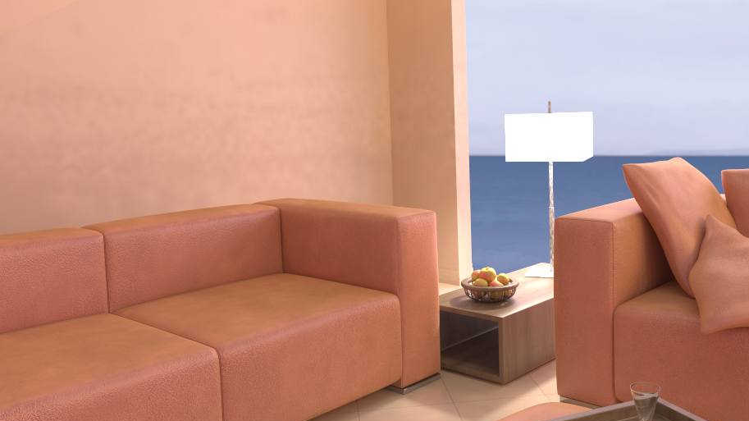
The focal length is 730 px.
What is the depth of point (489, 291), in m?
2.933
